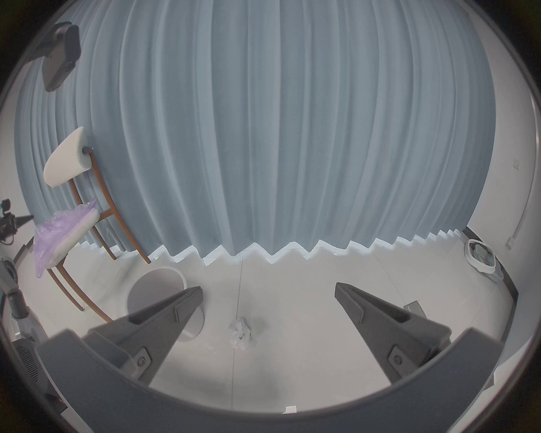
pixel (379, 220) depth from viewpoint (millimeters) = 654
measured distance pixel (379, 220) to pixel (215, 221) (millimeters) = 852
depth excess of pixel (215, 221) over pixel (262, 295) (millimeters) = 141
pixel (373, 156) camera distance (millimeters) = 477
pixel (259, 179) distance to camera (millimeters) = 581
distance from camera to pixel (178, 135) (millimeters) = 440
